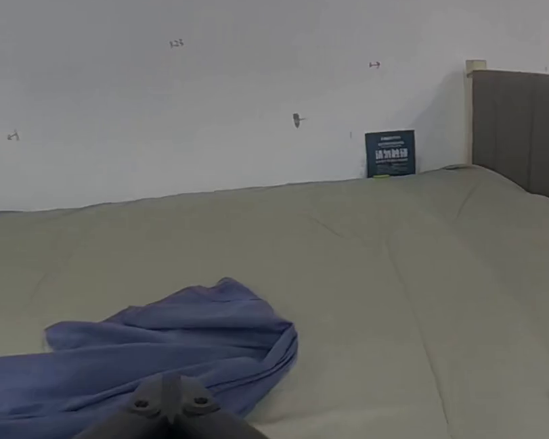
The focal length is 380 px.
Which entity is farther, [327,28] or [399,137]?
[399,137]

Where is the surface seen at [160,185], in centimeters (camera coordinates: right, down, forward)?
(-37.3, -11.3, 121.9)

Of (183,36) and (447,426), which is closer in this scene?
(447,426)

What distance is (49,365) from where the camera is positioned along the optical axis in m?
0.387

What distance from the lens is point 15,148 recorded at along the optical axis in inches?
44.18

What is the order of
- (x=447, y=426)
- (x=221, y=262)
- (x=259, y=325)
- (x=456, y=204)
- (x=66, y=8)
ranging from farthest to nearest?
(x=66, y=8) → (x=456, y=204) → (x=221, y=262) → (x=259, y=325) → (x=447, y=426)

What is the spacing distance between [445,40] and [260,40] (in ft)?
2.054

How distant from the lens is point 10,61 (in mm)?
1018

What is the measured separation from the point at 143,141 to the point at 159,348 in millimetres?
890

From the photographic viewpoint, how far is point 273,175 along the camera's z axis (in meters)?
1.245

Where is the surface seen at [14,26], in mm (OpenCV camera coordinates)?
(-837, -677, 978)

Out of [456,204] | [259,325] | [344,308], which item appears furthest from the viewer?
[456,204]

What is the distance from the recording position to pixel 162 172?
1.206 metres

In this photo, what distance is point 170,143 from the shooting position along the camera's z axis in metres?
1.179

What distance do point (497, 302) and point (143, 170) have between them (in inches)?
41.78

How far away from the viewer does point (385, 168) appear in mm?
1269

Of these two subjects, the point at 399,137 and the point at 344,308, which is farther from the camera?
the point at 399,137

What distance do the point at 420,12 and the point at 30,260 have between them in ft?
4.418

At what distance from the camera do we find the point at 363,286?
0.598 metres

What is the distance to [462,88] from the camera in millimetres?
1204

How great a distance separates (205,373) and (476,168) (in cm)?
104.5

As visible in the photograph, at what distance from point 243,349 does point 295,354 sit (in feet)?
0.206

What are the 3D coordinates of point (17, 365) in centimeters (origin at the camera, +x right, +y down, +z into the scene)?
(-31.7, 19.3, 38.9)
